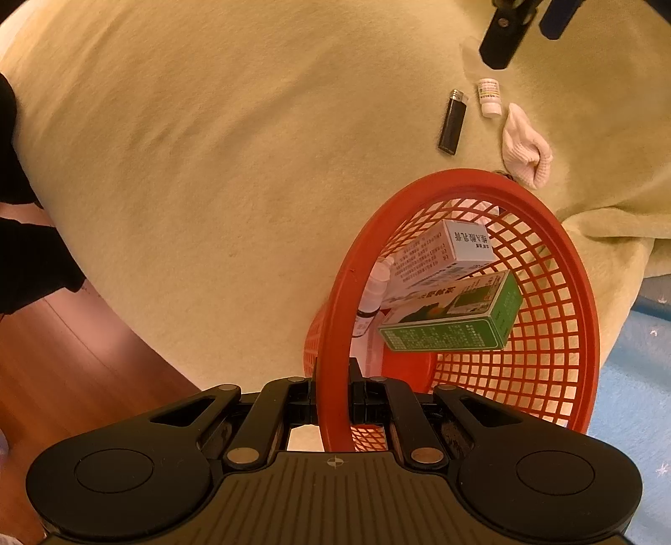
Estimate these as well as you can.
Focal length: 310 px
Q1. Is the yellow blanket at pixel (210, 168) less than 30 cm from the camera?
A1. Yes.

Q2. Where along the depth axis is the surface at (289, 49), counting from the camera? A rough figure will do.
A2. 23 cm.

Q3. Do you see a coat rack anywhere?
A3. No.

